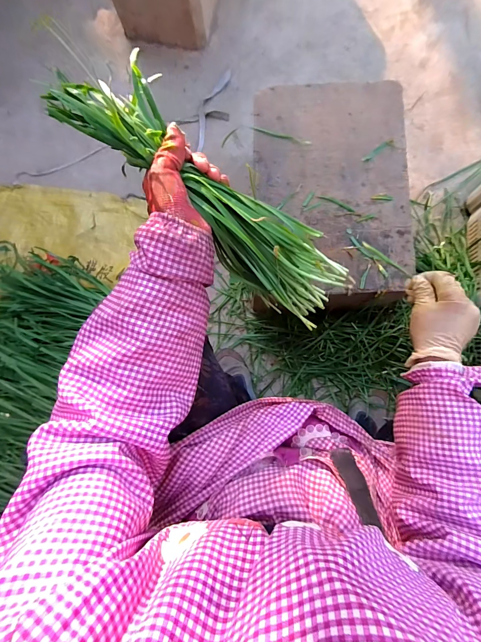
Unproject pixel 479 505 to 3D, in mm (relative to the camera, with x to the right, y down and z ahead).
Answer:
(243, 187, 302)

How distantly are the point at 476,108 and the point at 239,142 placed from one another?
622 millimetres

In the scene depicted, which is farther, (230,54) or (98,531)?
(230,54)

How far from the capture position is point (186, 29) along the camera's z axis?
0.78 m

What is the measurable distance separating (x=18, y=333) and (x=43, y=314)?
0.221ft

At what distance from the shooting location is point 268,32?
32.64 inches

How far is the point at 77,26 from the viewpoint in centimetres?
88.7

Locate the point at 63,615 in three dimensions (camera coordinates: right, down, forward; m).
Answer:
(-0.098, 0.164, 0.165)

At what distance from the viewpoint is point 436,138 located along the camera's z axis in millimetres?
771

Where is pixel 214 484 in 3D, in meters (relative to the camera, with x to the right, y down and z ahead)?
(-0.031, 0.199, 0.362)

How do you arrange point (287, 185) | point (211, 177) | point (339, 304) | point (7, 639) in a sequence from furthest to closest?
point (339, 304), point (287, 185), point (211, 177), point (7, 639)

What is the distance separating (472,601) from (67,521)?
0.32 metres

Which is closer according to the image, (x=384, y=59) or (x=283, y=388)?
(x=283, y=388)

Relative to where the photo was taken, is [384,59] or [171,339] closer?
[171,339]

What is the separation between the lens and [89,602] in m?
0.18

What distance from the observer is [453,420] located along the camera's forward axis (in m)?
0.34

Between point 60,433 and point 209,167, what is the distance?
0.30m

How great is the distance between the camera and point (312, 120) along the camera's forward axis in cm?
57.7

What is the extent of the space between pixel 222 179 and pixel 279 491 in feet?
1.17

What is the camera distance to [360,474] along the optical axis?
36.7cm

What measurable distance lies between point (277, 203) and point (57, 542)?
1.811ft

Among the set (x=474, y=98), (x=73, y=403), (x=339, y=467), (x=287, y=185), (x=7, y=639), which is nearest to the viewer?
(x=7, y=639)

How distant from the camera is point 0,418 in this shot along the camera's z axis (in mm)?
655
